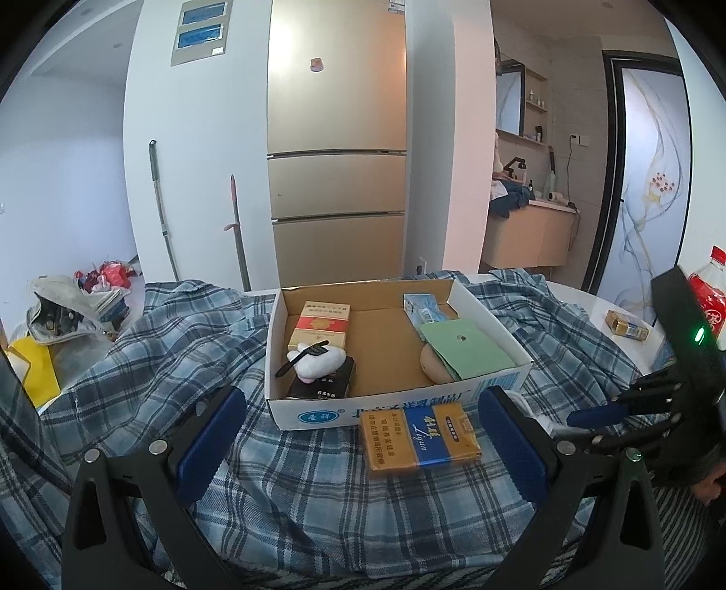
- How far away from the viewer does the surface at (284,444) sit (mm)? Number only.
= 200
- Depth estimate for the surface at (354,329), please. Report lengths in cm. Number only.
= 33.5
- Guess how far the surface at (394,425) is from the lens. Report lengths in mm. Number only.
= 195
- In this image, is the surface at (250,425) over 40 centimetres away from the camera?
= No.
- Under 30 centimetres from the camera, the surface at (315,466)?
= Yes.
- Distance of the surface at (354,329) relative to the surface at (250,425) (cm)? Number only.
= 17.0
